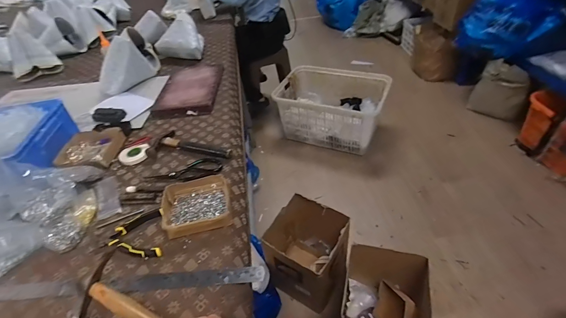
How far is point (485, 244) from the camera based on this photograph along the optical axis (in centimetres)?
128.6

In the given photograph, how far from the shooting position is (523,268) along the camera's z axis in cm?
121.5

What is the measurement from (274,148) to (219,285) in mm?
1400

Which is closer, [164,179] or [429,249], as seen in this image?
[164,179]

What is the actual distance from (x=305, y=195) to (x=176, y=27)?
972 mm

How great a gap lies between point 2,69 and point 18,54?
211 millimetres

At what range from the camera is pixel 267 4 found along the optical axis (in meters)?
1.639

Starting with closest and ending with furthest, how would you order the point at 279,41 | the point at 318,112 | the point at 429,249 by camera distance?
the point at 429,249 < the point at 318,112 < the point at 279,41

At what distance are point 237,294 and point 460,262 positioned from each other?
1129mm

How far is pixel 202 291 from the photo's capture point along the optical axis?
517 mm

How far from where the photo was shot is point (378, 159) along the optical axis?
1.794m

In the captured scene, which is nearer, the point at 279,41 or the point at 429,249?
the point at 429,249

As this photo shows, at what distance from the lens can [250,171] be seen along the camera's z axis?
5.160 feet

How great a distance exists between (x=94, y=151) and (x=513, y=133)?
2.024 m

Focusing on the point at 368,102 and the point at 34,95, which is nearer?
the point at 34,95

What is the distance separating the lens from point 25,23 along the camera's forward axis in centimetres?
143.3

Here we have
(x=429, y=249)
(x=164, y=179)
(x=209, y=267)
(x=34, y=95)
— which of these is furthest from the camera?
(x=429, y=249)

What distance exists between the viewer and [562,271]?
46.26 inches

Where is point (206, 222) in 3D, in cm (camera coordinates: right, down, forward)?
(-15.8, 13.3, 60.9)

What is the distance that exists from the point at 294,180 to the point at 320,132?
34.7 cm

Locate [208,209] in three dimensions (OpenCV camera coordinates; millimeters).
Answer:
(-162, 110, 642)

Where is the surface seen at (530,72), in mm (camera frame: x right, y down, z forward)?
(1282, -447, 1520)

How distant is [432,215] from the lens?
1.444 metres
